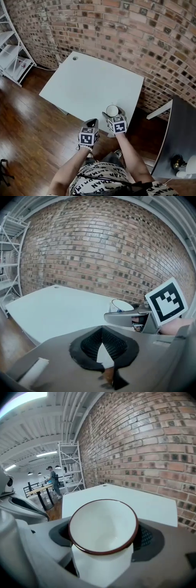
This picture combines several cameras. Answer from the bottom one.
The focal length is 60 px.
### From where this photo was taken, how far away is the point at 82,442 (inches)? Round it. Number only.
50

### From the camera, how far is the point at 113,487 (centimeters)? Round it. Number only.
62

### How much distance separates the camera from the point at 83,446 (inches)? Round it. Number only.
51

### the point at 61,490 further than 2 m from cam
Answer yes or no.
yes

